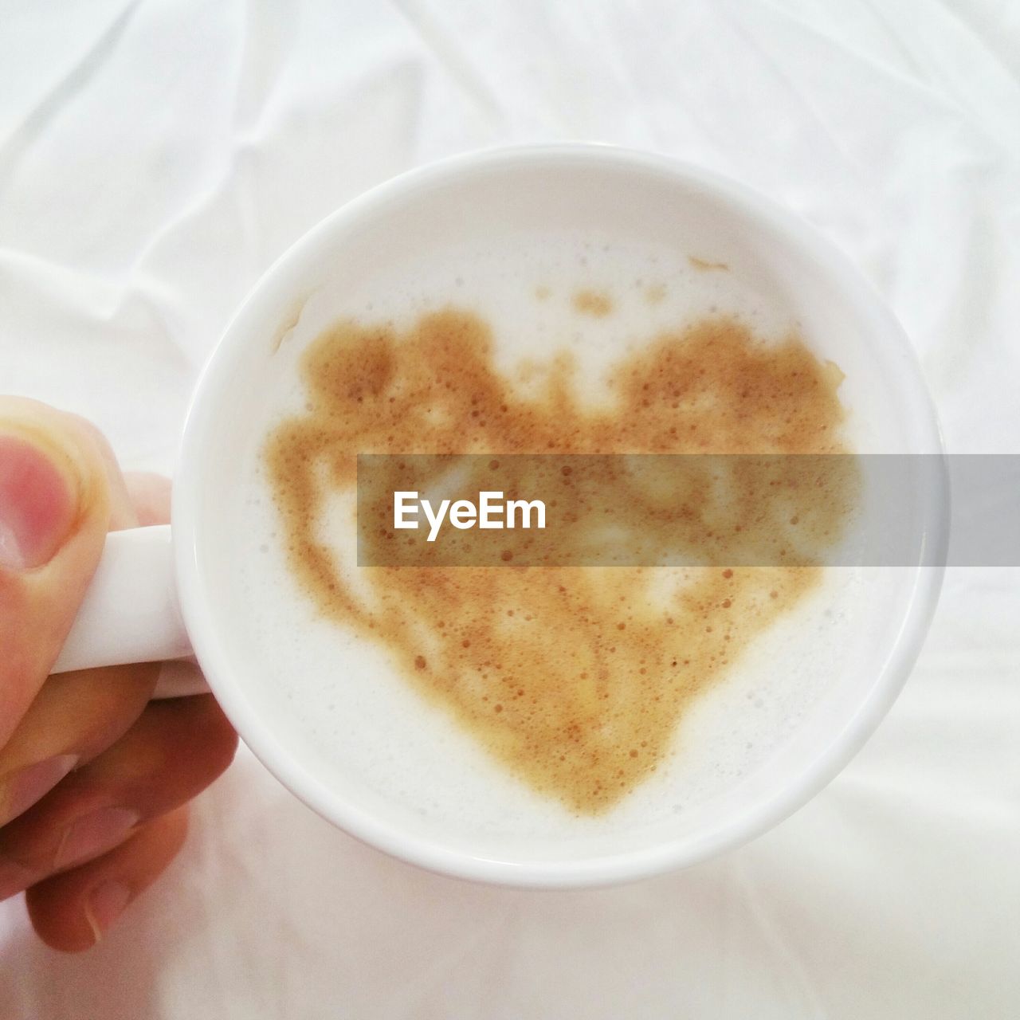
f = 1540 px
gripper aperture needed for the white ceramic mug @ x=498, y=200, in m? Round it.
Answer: approximately 0.08 metres
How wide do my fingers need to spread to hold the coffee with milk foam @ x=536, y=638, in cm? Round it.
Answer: approximately 7 centimetres
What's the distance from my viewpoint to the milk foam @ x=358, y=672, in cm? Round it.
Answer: approximately 18 centimetres
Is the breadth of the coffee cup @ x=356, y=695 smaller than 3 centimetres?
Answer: no
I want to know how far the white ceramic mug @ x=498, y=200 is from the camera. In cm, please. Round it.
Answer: approximately 18 centimetres
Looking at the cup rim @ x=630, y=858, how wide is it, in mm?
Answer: approximately 83 millimetres
